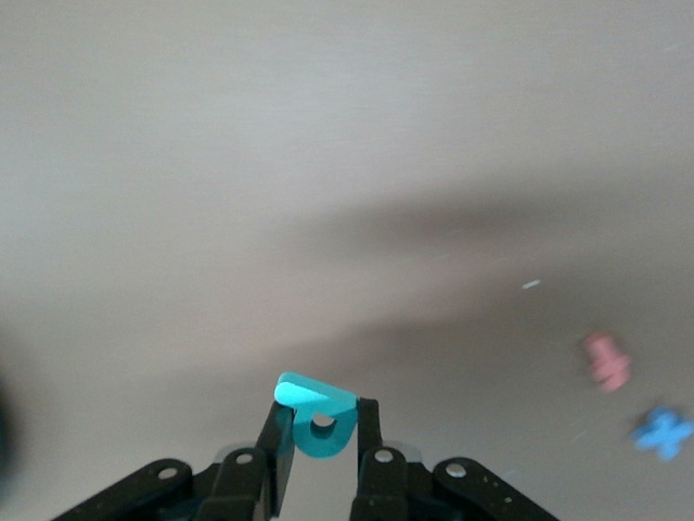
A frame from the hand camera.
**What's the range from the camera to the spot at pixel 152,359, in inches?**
10.7 in

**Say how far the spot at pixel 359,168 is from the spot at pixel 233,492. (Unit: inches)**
6.8 in

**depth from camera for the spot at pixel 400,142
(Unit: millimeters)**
224 mm

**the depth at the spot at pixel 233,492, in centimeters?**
9.8 cm

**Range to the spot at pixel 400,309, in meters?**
0.247 m

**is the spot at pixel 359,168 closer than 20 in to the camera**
yep

